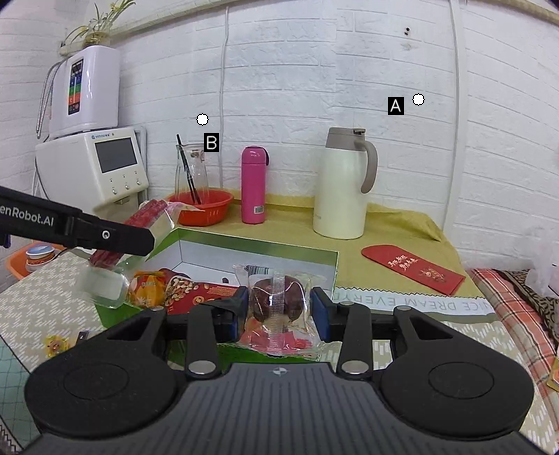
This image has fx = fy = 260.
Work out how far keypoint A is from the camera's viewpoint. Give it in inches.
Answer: 22.3
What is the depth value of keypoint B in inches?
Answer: 28.3
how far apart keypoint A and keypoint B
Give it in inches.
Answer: 24.6
